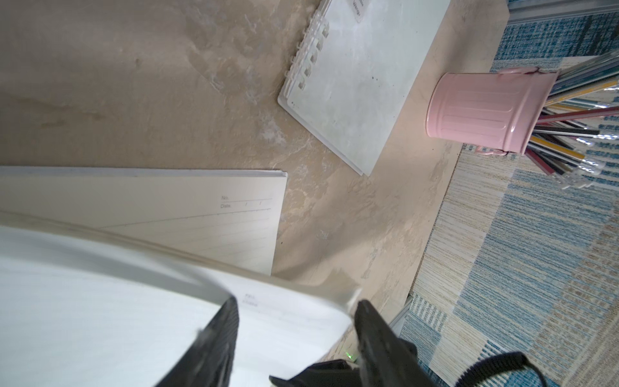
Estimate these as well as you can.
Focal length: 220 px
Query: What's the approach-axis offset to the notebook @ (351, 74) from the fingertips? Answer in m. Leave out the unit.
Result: 0.141
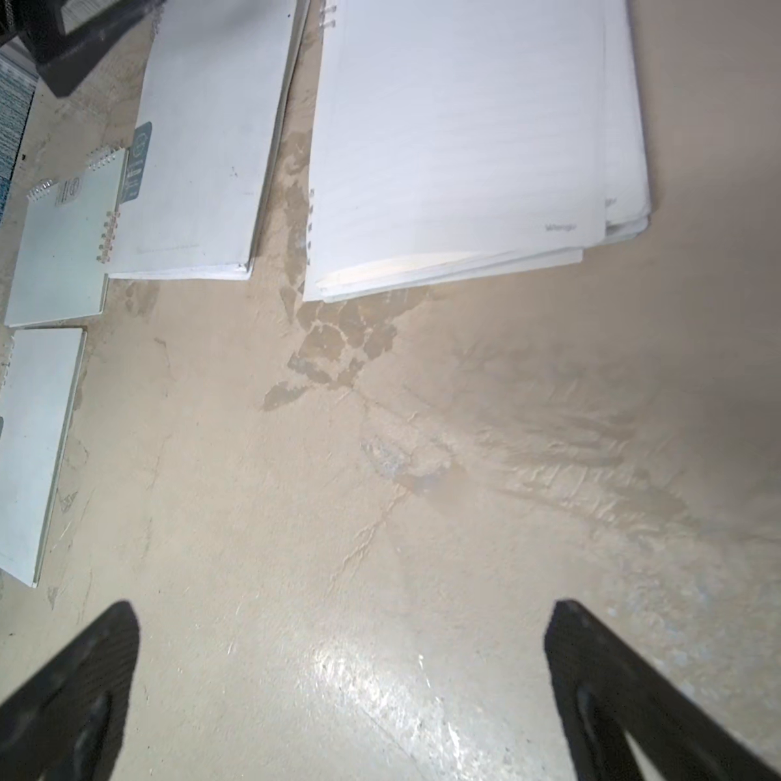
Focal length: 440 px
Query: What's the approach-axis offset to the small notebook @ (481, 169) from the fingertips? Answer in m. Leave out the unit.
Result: 0.163
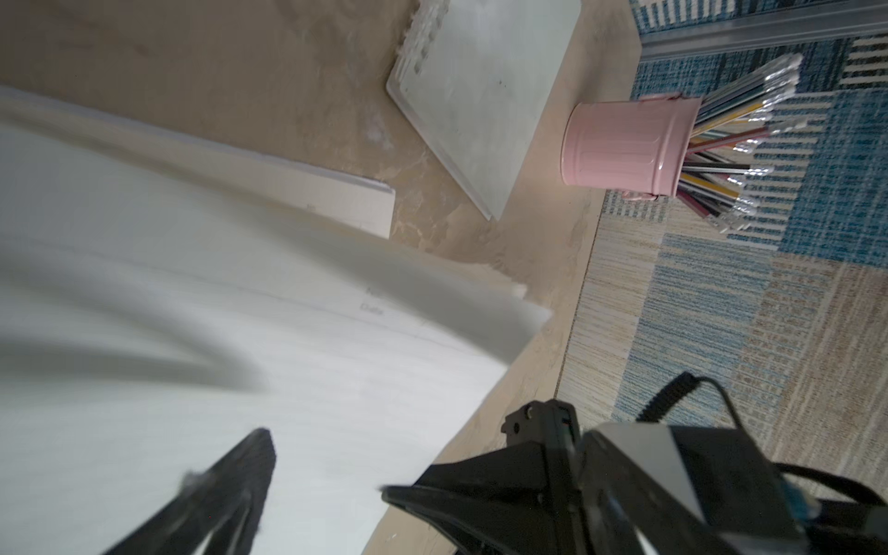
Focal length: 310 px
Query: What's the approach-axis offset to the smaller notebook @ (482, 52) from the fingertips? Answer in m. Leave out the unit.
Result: 0.175
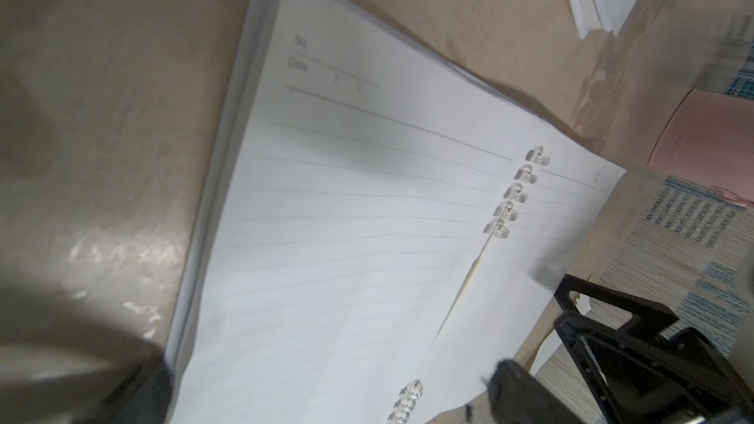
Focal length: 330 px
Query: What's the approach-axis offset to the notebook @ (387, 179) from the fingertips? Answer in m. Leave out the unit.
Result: 0.042
